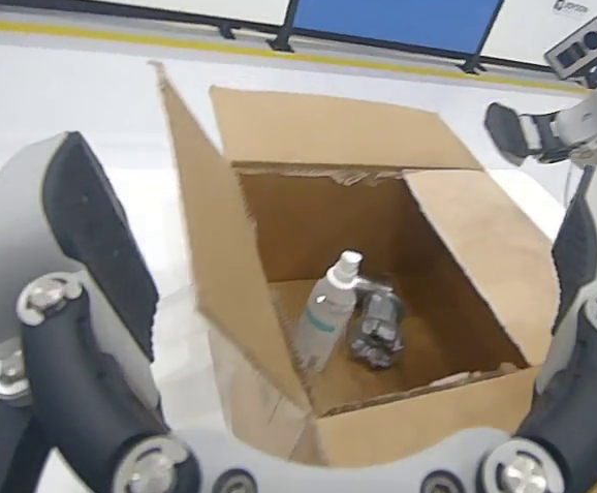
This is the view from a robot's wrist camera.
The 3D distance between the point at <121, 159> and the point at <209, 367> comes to 1.319 meters.
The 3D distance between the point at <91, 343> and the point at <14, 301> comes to 0.016 meters.
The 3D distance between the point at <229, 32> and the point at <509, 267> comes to 2.460 meters.
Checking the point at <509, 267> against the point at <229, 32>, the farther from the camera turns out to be the point at <229, 32>.
